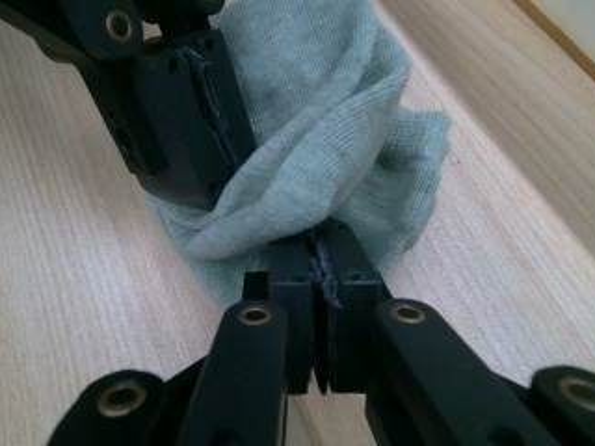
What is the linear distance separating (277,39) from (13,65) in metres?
0.11

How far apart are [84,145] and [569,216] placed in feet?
0.50

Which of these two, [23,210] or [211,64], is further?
[23,210]

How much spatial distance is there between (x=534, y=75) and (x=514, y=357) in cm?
9.5

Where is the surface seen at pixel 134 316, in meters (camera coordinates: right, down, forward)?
(-0.045, 0.026, 0.109)

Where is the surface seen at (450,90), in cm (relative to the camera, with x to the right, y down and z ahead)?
(5.1, -4.5, 13.9)

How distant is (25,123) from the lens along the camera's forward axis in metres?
0.13

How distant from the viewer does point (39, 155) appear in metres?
0.13

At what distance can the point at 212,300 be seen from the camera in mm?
109

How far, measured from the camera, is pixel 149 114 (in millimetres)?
77

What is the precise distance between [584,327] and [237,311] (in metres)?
0.10

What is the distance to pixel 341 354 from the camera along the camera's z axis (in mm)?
65

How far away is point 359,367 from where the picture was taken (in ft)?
0.21

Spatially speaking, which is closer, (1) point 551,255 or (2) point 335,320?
(2) point 335,320

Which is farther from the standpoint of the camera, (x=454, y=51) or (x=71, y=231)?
(x=454, y=51)

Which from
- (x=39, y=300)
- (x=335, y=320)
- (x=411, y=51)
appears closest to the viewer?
(x=335, y=320)

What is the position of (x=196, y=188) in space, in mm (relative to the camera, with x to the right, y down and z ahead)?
(-20, -7, 79)

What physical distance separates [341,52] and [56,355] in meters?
0.10

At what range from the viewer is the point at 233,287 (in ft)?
0.33

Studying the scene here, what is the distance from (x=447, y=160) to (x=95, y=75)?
10.2 centimetres

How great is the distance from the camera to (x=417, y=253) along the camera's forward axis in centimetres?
11.9

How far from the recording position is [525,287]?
116 millimetres

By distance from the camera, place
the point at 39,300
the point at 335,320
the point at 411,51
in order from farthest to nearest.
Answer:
the point at 411,51 → the point at 39,300 → the point at 335,320
